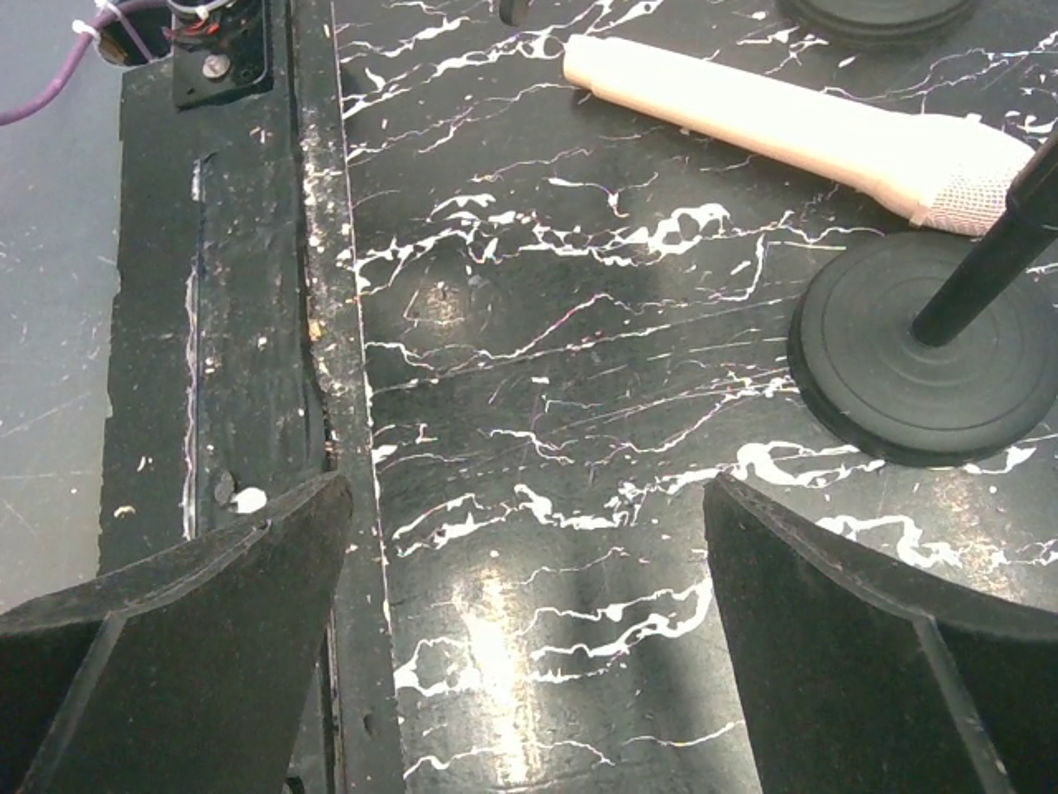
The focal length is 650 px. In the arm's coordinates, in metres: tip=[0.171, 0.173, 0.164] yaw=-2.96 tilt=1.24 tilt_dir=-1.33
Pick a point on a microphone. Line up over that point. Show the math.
Microphone: at (938, 169)
Where the gripper would land: (583, 571)
Offset right in the image ≈ 0.165 m
Offset up in the image ≈ 0.162 m
Image right, in the arm's axes = (cos(yaw), sin(yaw)) = (cos(-2.96), sin(-2.96)) = (-0.984, -0.181)
Image up, in the arm's axes = (-sin(yaw), cos(yaw)) = (0.181, -0.984)
Move = offset right * image right + offset up * image up = 0.165 * (-0.984, -0.181) + 0.162 * (0.181, -0.984) = (-0.133, -0.189) m
New position = tip + move = (0.171, 0.173) + (-0.133, -0.189) = (0.038, -0.016) m
Length of the move = sqrt((-0.133)^2 + (-0.189)^2) = 0.231 m
Lined up before moving (within 0.02 m)? 0.231 >= 0.02, so no
